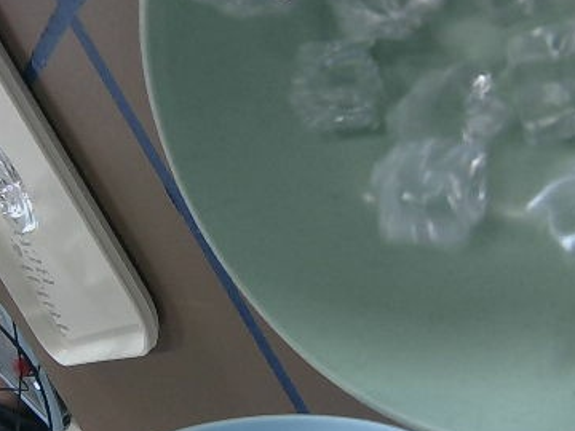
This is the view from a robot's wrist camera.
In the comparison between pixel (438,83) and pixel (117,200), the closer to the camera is pixel (438,83).
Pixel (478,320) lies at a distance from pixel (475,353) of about 1 cm.
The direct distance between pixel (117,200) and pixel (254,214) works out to 19 cm.
